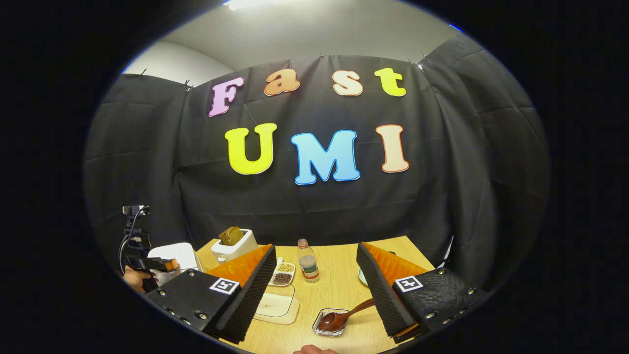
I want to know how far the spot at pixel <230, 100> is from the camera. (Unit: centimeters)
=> 79.2
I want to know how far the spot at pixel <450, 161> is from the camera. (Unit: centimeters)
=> 71.5
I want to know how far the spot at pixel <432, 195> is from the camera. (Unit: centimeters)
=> 77.6
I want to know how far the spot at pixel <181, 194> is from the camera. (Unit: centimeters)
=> 81.6
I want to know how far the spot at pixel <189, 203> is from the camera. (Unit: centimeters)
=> 82.4
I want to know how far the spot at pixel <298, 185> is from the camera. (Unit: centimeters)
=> 86.1
